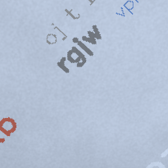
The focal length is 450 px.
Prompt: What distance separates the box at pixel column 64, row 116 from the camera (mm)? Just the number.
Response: 128

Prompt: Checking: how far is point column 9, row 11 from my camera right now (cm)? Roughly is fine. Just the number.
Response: 12

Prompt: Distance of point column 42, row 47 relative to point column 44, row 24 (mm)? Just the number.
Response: 6

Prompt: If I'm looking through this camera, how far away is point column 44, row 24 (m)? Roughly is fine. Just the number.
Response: 0.12

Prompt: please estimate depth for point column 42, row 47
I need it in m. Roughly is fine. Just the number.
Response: 0.12

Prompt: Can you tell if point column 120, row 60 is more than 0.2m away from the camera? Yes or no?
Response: No

